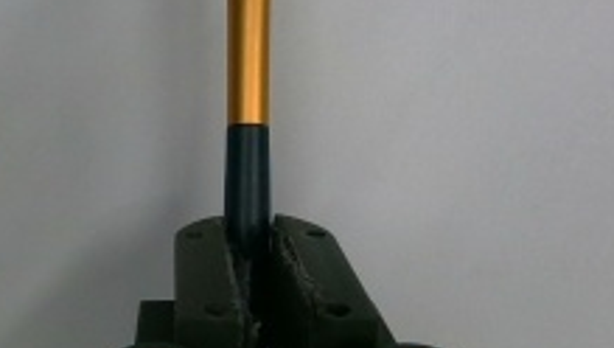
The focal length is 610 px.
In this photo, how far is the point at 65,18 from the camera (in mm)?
124

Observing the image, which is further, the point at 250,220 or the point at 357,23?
the point at 357,23

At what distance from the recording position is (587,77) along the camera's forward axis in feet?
0.463

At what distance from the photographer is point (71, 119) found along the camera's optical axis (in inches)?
4.80

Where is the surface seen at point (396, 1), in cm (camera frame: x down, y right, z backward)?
(-3.6, 1.8, -13.6)

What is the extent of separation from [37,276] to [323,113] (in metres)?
0.068

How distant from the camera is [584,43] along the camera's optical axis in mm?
142

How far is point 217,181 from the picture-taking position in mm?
126

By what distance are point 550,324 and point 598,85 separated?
5.1 cm

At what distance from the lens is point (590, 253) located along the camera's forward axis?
136mm

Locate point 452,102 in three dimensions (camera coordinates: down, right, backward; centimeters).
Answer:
(-1.4, 2.9, -13.6)

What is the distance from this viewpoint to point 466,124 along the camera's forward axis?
0.135m

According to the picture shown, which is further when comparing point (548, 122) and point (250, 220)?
point (548, 122)

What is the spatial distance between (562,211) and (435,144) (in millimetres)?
29

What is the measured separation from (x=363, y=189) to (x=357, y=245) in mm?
12

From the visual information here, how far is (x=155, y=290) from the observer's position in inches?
4.74

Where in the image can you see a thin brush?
(248,63)

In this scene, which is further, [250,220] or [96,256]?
[96,256]
